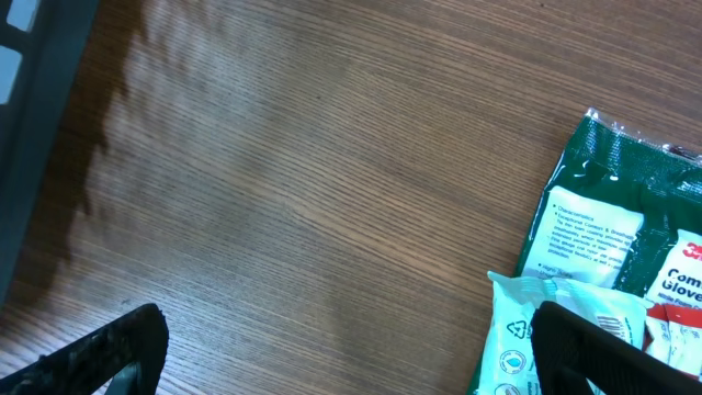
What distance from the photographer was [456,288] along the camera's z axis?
21.3 cm

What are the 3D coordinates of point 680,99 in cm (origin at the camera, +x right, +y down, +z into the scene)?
(19.1, -5.8, 20.5)

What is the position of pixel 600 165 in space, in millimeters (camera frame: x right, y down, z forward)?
(142, -19, 202)

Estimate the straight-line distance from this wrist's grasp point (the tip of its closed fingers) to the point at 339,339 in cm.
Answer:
13.2

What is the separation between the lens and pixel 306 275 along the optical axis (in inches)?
8.52

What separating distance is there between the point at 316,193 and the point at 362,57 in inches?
3.37

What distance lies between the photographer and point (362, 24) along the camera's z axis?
0.21m

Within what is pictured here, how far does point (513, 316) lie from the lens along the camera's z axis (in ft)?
0.59

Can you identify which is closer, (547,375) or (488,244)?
(547,375)

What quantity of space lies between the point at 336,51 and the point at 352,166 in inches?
2.74

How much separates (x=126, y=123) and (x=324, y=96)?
12.4 centimetres

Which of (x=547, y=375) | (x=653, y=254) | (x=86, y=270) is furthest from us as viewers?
(x=86, y=270)

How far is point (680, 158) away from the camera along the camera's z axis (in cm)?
20.2

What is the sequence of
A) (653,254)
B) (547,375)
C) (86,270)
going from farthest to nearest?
(86,270) → (653,254) → (547,375)

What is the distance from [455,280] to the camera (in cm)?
21.3

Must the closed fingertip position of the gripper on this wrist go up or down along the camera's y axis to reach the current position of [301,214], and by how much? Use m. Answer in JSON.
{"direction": "up", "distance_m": 0.024}

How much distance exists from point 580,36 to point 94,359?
26.1 cm

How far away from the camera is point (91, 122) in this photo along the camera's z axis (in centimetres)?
22.0

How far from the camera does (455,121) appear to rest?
21.0 centimetres

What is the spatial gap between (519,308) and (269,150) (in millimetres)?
164

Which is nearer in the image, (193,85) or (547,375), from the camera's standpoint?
(547,375)

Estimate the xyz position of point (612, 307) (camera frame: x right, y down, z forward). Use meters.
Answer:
(0.136, 0.057, 0.185)

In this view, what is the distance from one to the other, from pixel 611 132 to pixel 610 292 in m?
0.09

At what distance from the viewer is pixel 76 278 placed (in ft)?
0.73

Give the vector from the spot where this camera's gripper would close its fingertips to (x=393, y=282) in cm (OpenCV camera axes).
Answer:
(2.6, 1.7, 11.9)

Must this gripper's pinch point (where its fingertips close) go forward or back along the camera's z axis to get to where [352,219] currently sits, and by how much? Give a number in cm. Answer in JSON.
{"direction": "forward", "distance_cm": 11.9}
